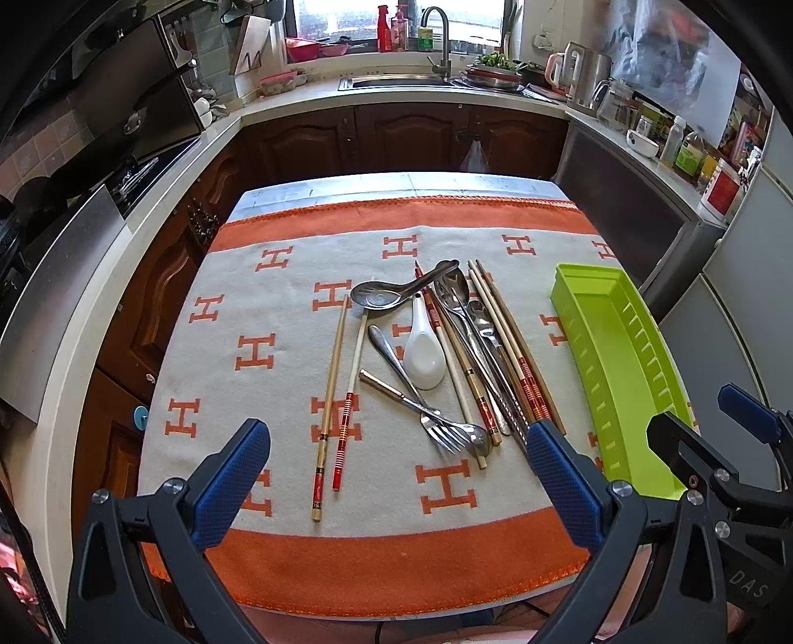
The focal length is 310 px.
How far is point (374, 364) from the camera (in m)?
0.298
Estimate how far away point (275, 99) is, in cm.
74.3
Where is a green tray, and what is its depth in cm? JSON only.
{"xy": [623, 360], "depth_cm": 28.9}
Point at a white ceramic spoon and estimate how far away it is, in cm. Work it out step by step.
Pixel: (425, 363)
Edges: (405, 348), (436, 336)
Size in the image = √((436 − 405)² + (348 − 336)²) = 33 px
Actual size ≈ 3.2 cm
Distance = focal length × actual size ÷ size in the image = 310 × 3.2 ÷ 33 = 30.1 cm
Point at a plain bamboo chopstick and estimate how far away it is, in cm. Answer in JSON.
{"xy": [342, 316], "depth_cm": 32.7}
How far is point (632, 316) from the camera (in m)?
0.301
